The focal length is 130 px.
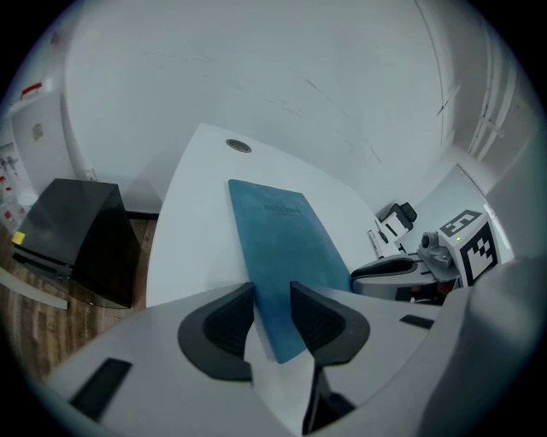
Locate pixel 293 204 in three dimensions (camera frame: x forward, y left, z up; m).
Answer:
(0.206, -0.034, 0.024)

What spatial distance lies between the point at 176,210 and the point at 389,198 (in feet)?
7.96

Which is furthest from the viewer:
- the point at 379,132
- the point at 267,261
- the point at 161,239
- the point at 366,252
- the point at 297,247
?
the point at 379,132

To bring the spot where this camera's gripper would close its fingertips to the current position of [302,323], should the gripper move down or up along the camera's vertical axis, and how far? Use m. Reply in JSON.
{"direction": "down", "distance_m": 0.031}

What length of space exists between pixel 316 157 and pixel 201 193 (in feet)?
2.57

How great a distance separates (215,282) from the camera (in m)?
0.10

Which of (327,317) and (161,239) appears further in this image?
(161,239)

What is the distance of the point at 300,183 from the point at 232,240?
0.26 m

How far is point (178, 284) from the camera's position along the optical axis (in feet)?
0.27

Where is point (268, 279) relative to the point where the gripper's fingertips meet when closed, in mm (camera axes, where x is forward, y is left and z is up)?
(12, 12, -8)

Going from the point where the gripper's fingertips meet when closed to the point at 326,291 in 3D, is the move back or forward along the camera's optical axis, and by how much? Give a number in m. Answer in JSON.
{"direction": "back", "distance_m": 0.021}

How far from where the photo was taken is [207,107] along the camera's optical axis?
39.1 centimetres

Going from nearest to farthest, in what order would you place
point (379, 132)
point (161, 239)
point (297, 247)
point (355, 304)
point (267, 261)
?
1. point (355, 304)
2. point (161, 239)
3. point (267, 261)
4. point (297, 247)
5. point (379, 132)

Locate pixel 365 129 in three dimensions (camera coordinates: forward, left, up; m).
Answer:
(0.640, -0.610, 0.593)

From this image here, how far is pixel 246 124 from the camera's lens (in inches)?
19.51

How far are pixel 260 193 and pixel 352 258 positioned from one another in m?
0.22

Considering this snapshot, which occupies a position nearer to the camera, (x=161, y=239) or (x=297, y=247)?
(x=161, y=239)

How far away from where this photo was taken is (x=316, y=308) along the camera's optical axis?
0.07 metres

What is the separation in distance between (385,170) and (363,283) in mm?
1510

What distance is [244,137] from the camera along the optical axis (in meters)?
0.36

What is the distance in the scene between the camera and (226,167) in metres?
0.21

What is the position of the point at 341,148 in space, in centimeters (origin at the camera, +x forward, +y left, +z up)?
(73.4, -45.4, 46.5)

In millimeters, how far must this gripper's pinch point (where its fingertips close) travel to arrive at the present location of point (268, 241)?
45

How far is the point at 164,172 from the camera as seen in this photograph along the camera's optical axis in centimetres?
52.2

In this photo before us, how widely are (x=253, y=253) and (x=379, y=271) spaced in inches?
7.19

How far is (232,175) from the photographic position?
0.20 meters

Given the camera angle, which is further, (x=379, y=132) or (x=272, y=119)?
(x=379, y=132)
